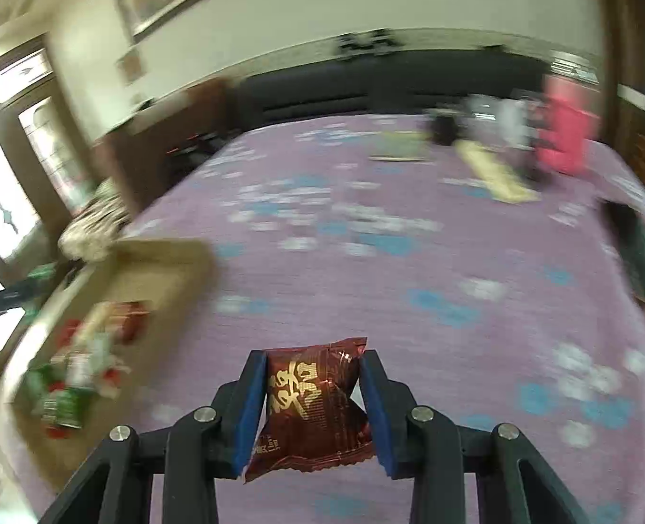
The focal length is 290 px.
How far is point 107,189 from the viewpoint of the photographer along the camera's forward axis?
2.050 metres

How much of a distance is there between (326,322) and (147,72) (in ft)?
8.554

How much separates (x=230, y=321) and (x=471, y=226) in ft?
0.840

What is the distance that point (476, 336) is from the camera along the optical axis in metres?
0.190

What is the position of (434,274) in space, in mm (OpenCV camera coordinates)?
(98, 10, 242)

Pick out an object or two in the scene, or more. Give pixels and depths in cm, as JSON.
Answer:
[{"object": "red foil packet", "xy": [313, 407], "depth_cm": 9.6}]

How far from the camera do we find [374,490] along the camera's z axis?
0.130 metres

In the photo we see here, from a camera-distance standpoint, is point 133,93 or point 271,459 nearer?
point 271,459

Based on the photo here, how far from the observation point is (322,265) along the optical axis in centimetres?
28.1

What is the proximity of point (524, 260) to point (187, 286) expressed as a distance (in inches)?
13.01

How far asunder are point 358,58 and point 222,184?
3.970 feet

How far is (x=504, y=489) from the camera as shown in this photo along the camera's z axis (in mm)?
42

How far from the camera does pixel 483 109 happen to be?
1.280 ft

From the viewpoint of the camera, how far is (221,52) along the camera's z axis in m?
1.504

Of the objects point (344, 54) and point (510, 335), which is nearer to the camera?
point (510, 335)

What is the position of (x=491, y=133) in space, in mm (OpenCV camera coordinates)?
(282, -218, 395)

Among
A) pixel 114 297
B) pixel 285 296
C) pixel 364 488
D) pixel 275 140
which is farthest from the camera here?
pixel 275 140

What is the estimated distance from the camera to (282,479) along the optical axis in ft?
0.476
